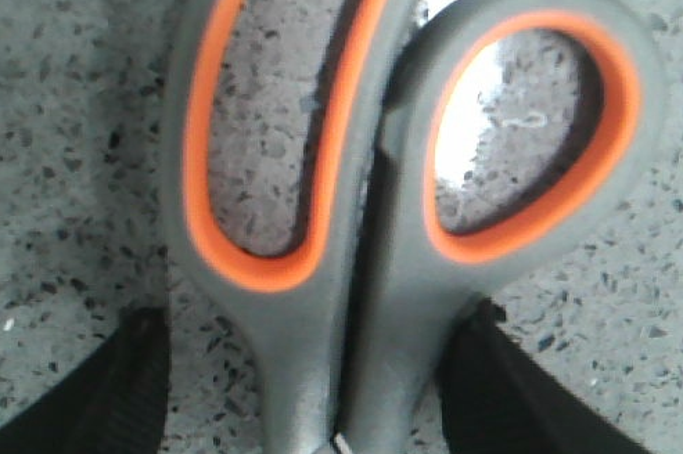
Going by the hand-eye camera, the hand must shift toward the scissors seen at <337, 415> down.
The lateral move that lines the hand up with the scissors seen at <337, 415> is 0.5 cm to the right.
